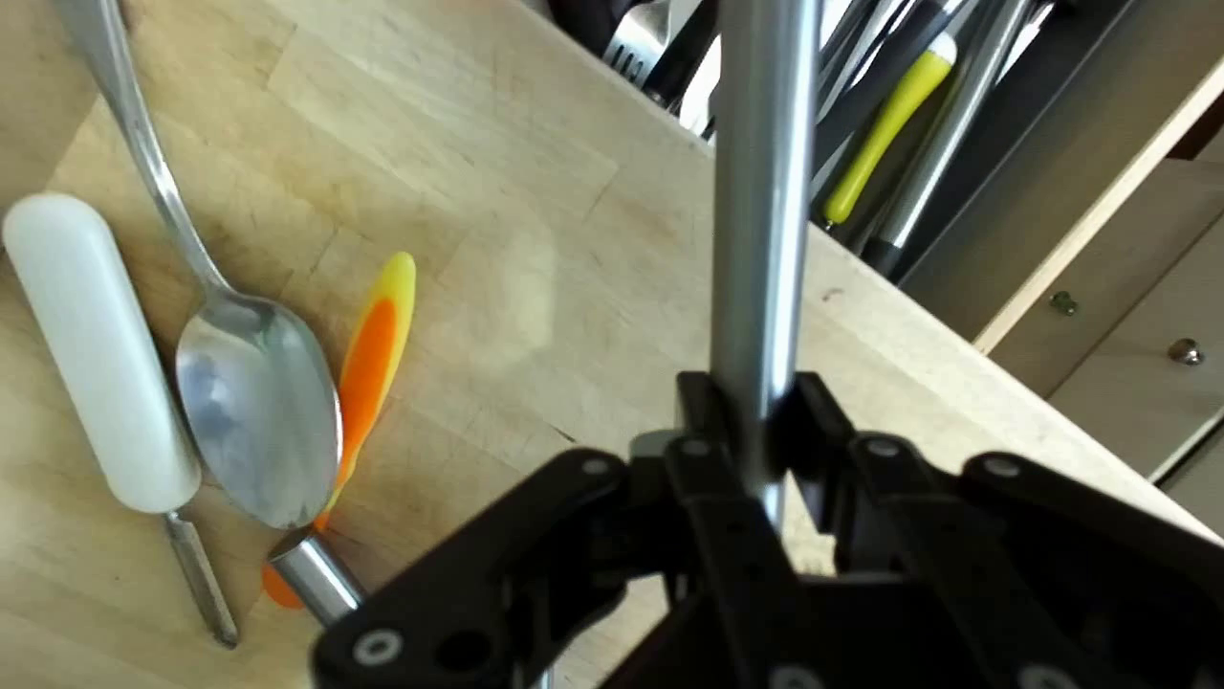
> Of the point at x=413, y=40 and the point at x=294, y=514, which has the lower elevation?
the point at x=413, y=40
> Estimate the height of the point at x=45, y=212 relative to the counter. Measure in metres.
about 0.015 m
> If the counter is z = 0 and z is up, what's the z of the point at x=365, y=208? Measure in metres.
about 0.000 m
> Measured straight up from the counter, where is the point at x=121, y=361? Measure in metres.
about 0.016 m
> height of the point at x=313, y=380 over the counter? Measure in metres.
about 0.019 m
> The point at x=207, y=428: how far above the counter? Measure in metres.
about 0.020 m
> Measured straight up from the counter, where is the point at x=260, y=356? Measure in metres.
about 0.021 m
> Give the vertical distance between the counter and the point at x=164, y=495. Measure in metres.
about 0.015 m
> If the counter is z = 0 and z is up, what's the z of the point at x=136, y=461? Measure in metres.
about 0.017 m
